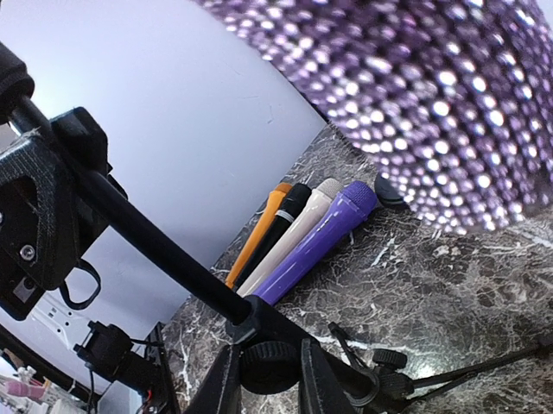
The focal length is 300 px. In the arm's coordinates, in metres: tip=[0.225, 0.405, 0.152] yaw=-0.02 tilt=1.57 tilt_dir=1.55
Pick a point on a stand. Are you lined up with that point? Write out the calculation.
Stand: pixel (271, 355)
Where the gripper would land if lowered straight down: (269, 357)
Error right in the picture ~ 0.004 m
Error up in the picture ~ -0.003 m
Picture right, in the arm's axes = (cos(yaw), sin(yaw)) = (cos(-0.02), sin(-0.02)) = (1.000, -0.020)
Picture up, in the arm's axes = (-sin(yaw), cos(yaw)) = (0.020, 1.000)
Move = error right * picture right + error up * picture up = 0.004 * (1.000, -0.020) + (-0.003) * (0.020, 1.000) = (0.004, -0.003) m
New position = tip + move = (0.225, 0.405) + (0.004, -0.003) = (0.229, 0.402) m
Distance to move = sqrt(0.004**2 + (-0.003)**2) = 0.005 m
Lined up (within 0.02 m)? 0.005 < 0.02, so yes
